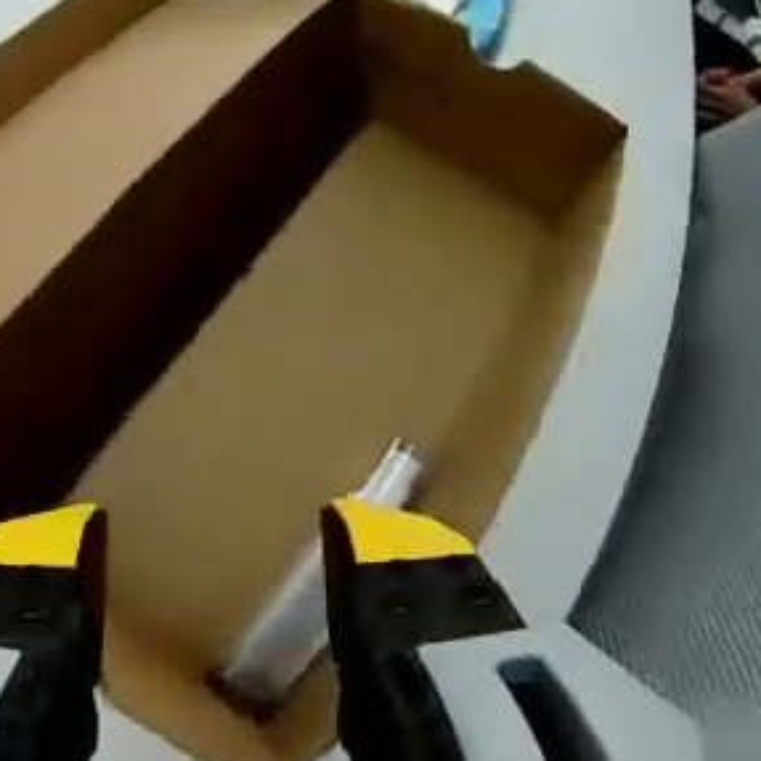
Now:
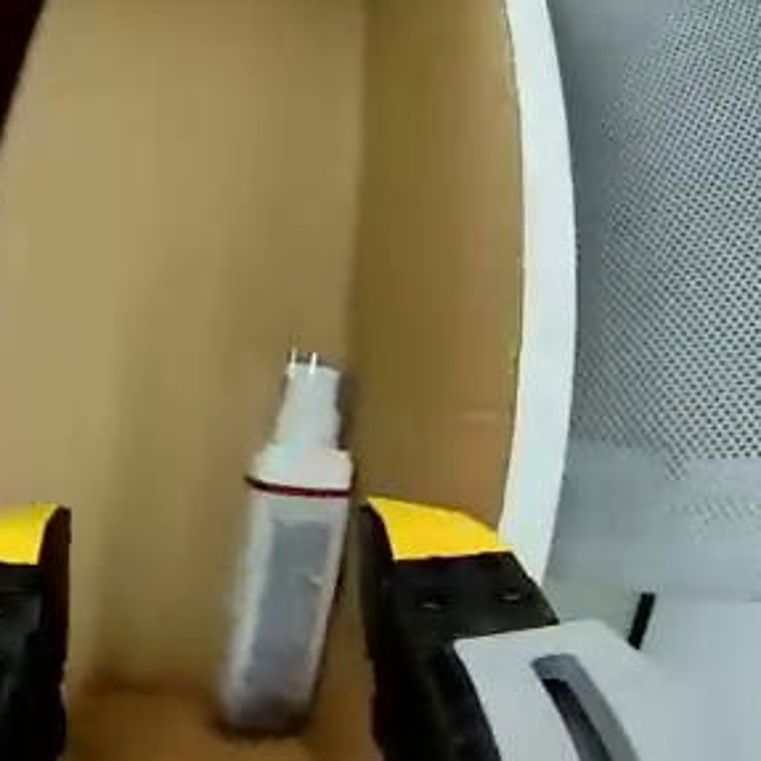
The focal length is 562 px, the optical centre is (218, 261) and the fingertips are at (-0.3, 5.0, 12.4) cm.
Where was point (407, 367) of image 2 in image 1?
[467, 464]
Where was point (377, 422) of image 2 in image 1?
[433, 502]
